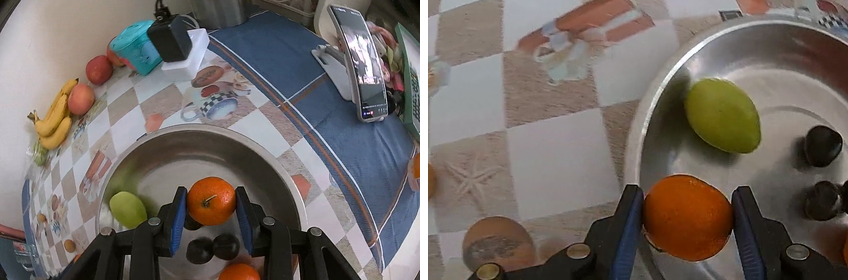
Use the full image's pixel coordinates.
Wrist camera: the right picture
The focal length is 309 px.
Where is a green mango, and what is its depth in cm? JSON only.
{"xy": [723, 116], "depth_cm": 17.1}
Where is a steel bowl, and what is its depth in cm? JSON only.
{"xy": [785, 38], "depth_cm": 21.6}
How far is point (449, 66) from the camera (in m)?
0.182
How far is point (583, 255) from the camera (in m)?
0.073
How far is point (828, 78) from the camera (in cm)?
22.9
